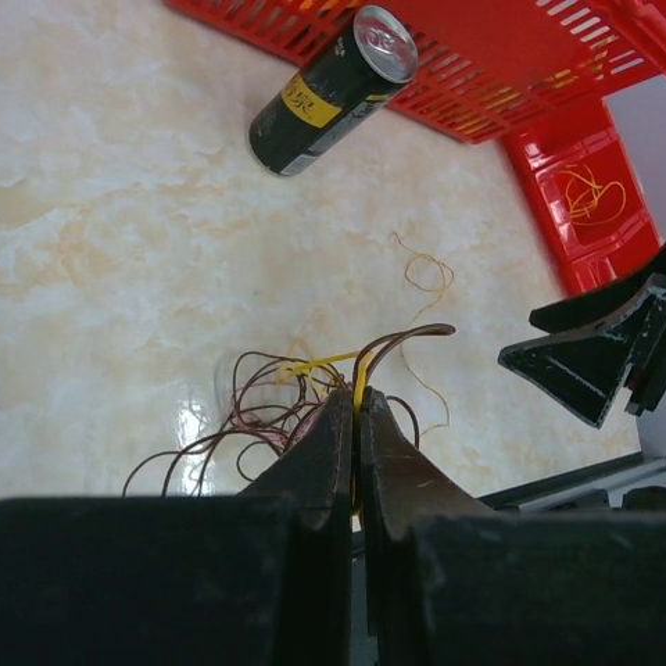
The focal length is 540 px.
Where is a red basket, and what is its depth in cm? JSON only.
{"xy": [572, 165], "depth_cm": 72.8}
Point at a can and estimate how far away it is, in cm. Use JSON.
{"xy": [362, 68], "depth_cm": 34.3}
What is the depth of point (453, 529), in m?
0.033
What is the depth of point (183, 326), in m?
0.384
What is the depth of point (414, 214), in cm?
56.2
